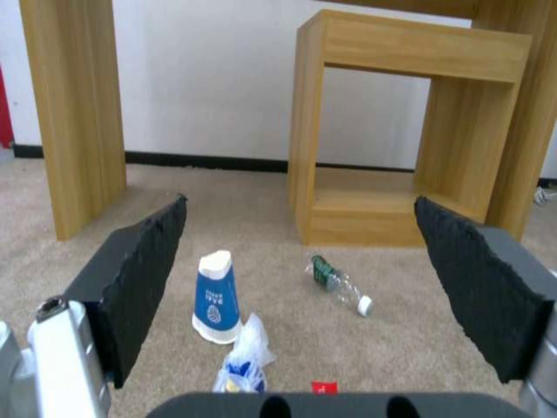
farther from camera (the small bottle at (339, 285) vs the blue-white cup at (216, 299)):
The small bottle.
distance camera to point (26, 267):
66 cm.
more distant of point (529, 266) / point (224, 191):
Point (224, 191).
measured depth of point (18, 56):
119 cm.
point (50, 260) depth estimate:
69 cm.
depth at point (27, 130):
127 cm.
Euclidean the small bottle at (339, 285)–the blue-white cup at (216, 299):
29 cm.
